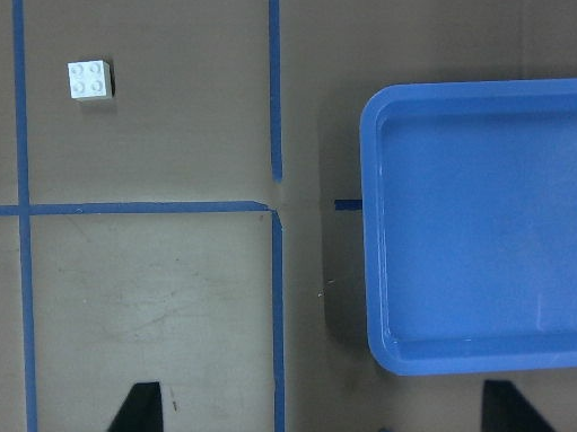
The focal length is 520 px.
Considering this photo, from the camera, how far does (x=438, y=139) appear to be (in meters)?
0.504

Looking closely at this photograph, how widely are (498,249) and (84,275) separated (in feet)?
1.327

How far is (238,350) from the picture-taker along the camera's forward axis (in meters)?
0.519

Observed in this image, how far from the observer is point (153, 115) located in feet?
1.639

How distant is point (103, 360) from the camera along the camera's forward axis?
0.516 metres

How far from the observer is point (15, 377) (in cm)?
51.5

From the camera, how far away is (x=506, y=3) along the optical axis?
0.499 m

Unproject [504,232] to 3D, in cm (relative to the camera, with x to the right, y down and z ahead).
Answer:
(21.0, 1.6, 51.3)

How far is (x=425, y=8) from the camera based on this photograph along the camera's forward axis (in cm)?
49.7

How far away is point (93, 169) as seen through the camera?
1.648ft

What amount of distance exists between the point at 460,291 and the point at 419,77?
0.213m

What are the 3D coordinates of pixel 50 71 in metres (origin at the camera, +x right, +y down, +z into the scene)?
(-0.227, -0.138, 0.494)

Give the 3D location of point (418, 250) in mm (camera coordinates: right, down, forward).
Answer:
(127, 34, 513)

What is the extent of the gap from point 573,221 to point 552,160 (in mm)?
63

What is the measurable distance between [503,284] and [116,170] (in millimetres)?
392

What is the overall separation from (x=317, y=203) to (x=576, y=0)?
12.49 inches

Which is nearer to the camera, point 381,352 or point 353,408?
point 381,352

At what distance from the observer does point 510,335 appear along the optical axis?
0.521 metres

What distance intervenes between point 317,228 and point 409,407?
0.661 ft

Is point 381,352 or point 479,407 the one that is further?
point 479,407
